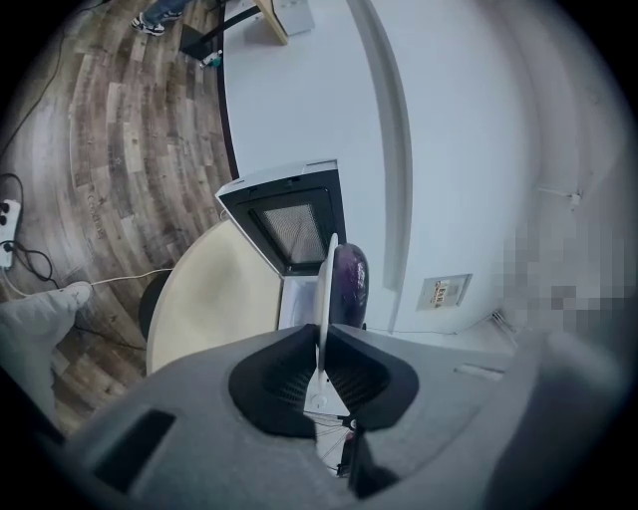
Based on this photo, what's the distance between the spot at pixel [196, 268] and the microwave door at [292, 226]?
A: 10 centimeters
B: 21 centimeters
C: 44 centimeters
-> B
Based on this photo, what's the distance between the spot at pixel [390, 213] and the spot at pixel [350, 128]?
A: 41 centimeters
B: 72 centimeters
-> B
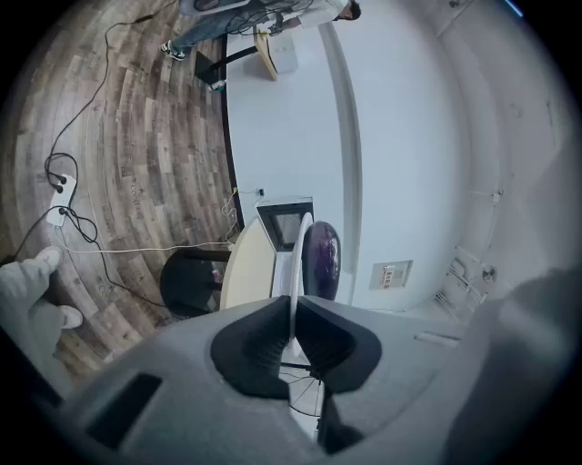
Based on this photo, what's the distance between the spot at pixel [411, 254] and the eggplant at [320, 259]?
A: 880 centimeters
B: 409 centimeters
C: 190 centimeters
-> C
Based on this photo, what's the distance between the spot at pixel [309, 116] and the spot at pixel [270, 162]?
A: 21 centimeters
B: 110 centimeters
C: 63 centimeters
D: 36 centimeters
-> C
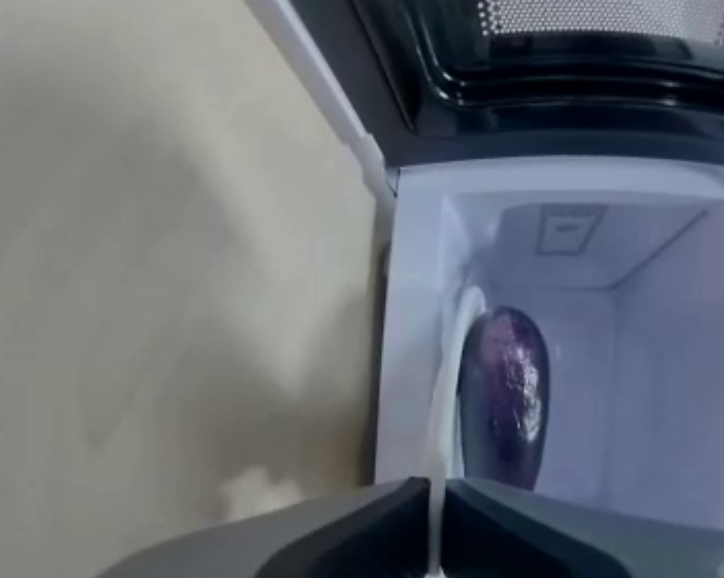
Based on this photo, what's the distance between the spot at pixel [601, 275] and the eggplant at [510, 395]?
A: 55 centimeters
B: 195 centimeters
C: 103 centimeters
D: 29 centimeters
-> D
Based on this photo, what's the distance between the spot at pixel [593, 430] and the spot at pixel [694, 341]?
A: 5 centimeters
B: 22 centimeters
C: 8 centimeters
D: 13 centimeters
-> B
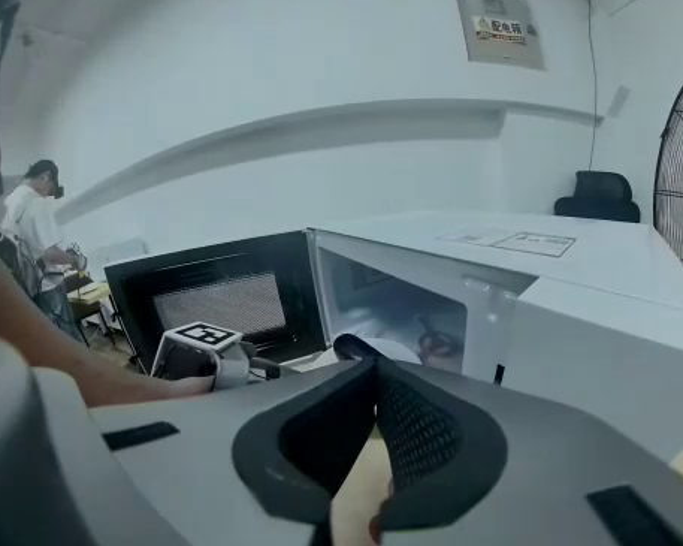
Based on this photo, what's the distance between the spot at pixel [260, 136] and the spot at pixel [444, 271]?
A: 132 centimeters
B: 42 centimeters
C: 75 centimeters
-> A
Based on this photo, what's the distance between the spot at pixel [319, 180] and the spot at pixel [437, 132]?
A: 66 centimeters
B: 97 centimeters
-> A
